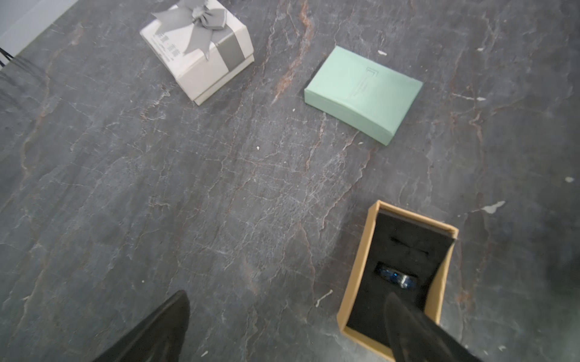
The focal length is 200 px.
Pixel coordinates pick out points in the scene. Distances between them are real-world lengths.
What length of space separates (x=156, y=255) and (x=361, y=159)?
0.184 meters

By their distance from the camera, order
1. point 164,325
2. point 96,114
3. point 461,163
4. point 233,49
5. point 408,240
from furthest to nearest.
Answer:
point 96,114, point 233,49, point 461,163, point 408,240, point 164,325

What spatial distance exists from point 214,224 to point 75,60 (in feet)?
0.889

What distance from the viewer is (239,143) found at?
186 mm

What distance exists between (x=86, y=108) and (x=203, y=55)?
0.516ft

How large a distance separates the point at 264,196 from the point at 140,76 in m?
0.196

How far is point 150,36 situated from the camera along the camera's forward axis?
186 millimetres

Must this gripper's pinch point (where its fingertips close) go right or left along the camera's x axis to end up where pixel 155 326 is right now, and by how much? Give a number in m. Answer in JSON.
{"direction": "left", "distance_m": 0.047}

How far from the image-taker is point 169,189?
0.596ft

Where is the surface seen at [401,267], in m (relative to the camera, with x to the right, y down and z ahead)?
(0.070, 0.049, 0.125)

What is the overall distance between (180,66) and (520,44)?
29.5 cm

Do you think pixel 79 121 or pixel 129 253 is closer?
pixel 129 253

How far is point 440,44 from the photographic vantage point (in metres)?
0.187

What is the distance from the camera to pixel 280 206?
164 millimetres

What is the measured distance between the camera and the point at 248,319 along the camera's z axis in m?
0.146

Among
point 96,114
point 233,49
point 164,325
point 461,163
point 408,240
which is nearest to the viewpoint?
point 164,325

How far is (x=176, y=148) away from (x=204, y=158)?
0.102ft

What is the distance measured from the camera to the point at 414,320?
0.074m

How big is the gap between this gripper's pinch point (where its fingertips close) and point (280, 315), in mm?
62

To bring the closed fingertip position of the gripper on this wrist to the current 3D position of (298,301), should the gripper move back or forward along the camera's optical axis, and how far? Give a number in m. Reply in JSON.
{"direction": "forward", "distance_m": 0.049}

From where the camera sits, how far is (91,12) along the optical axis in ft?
0.874

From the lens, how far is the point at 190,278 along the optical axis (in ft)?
0.520

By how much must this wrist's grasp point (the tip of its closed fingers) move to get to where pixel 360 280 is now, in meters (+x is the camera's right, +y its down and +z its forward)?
(0.043, 0.005, 0.027)

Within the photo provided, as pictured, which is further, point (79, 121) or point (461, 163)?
point (79, 121)

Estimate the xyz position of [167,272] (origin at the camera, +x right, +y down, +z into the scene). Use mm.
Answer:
(-96, 67, 162)

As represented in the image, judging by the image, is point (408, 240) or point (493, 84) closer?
point (408, 240)

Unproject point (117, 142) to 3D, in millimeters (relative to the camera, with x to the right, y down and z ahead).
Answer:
(-172, -38, 204)
